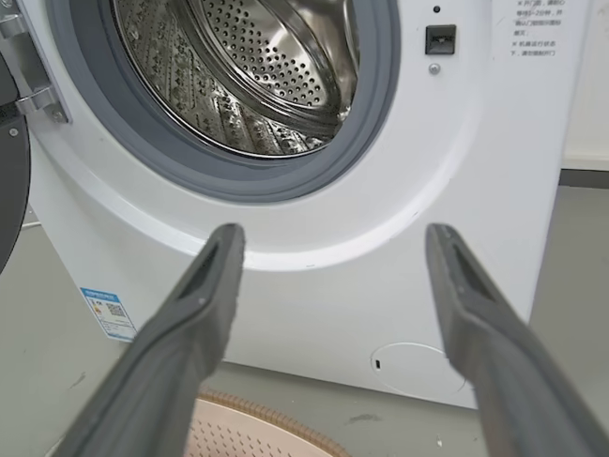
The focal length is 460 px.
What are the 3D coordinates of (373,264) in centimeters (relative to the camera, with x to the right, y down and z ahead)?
(7.1, 3.7, 48.4)

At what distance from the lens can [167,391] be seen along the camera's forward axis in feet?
0.25

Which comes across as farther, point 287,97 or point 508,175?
point 287,97

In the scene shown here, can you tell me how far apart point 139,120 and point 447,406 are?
1.757 feet

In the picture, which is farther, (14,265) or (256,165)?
(14,265)

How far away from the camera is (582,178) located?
954 millimetres

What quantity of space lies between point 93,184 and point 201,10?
0.38m

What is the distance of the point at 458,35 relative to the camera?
33.9cm

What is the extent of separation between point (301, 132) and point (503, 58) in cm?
48.7

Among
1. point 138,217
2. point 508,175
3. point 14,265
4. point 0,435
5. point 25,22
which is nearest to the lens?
point 508,175

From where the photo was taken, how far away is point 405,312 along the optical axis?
0.52m

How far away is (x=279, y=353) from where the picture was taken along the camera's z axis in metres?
0.64

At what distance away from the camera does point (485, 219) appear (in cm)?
40.7

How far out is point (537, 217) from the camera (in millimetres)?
390

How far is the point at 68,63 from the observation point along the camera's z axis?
0.47m

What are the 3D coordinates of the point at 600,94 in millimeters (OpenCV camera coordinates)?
(567, -259, 851)

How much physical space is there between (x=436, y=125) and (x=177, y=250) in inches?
13.49

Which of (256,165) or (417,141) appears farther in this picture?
(256,165)

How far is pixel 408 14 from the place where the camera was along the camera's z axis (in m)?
0.34

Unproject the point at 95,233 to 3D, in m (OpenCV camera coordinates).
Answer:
(-0.269, 0.005, 0.604)

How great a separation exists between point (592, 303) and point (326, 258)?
0.51 meters

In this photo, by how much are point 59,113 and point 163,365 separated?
1.725ft

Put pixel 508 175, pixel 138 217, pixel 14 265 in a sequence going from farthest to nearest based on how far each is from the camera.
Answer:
pixel 14 265, pixel 138 217, pixel 508 175
